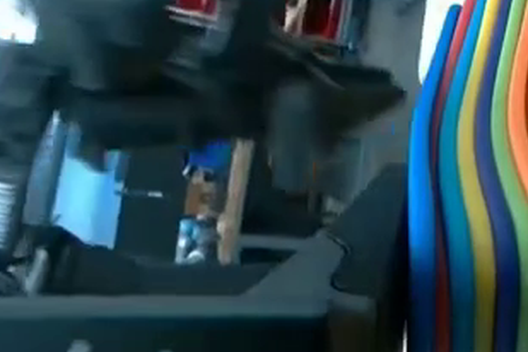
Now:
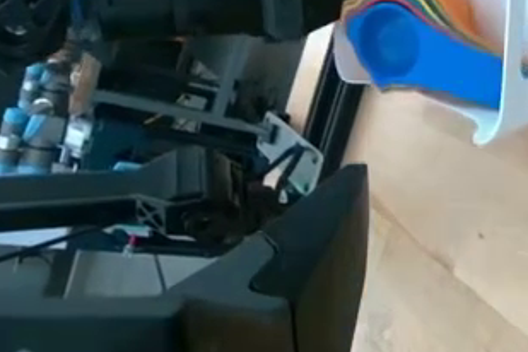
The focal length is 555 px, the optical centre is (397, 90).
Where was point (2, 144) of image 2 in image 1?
hidden
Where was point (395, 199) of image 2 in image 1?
hidden
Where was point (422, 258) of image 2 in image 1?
out of view
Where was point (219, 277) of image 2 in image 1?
on the gripper
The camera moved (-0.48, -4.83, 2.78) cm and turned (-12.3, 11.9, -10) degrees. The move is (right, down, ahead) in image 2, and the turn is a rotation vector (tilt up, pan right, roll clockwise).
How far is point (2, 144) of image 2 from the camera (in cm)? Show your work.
Match in image 1: hidden, so can't triangulate
Depth ≈ 221.1 cm
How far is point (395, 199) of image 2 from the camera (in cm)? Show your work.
Match in image 1: hidden, so can't triangulate
Depth ≈ 48.5 cm
